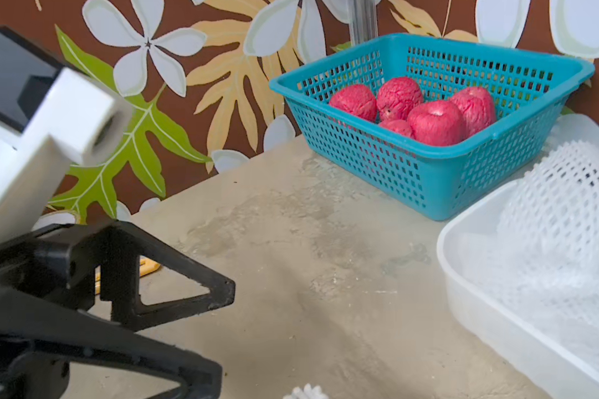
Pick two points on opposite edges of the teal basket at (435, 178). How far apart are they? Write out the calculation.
Physical size ≈ 33.1 cm
Edge pixels: (290, 108), (543, 144)
Size in the image = sqrt((543 - 290)^2 + (144 - 108)^2) = 256 px
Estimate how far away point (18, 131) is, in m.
0.144
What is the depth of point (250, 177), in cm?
56.7
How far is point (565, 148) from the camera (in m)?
0.307
